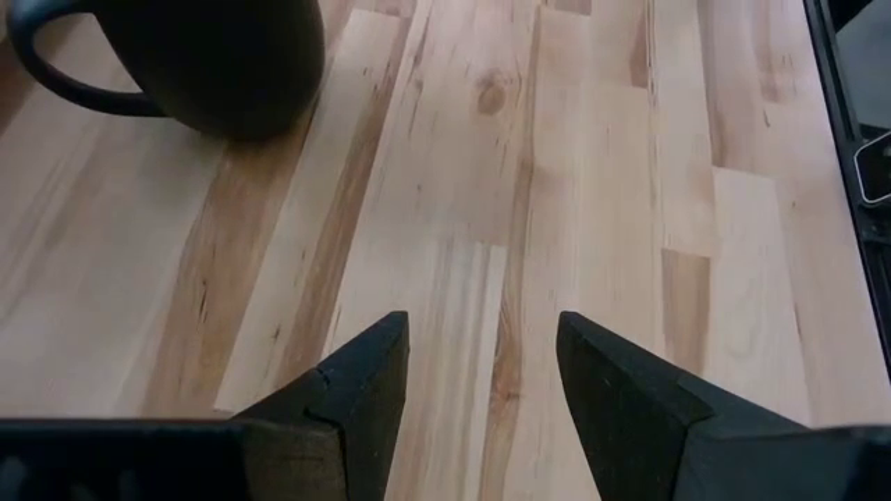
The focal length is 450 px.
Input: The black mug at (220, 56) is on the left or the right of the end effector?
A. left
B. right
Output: A
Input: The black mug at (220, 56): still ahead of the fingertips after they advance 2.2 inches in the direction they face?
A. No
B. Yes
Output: B
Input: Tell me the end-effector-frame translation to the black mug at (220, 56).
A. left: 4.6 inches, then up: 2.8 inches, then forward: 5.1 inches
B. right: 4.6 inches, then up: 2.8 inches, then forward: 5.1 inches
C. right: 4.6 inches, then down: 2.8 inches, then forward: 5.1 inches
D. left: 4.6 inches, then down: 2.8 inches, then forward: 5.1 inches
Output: A
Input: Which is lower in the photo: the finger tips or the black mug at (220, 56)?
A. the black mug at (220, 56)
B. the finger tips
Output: B
